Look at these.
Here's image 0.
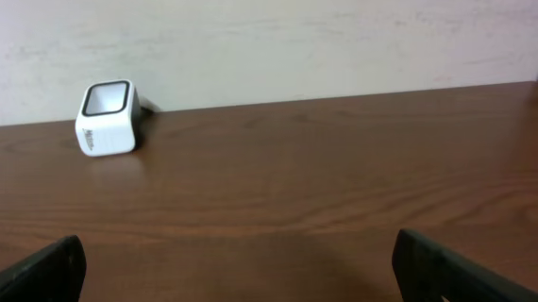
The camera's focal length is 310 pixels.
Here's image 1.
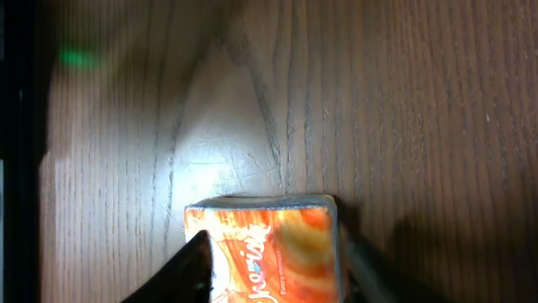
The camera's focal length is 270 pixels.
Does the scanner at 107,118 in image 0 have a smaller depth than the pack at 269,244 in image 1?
No

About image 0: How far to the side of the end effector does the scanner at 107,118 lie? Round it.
0.19 m left

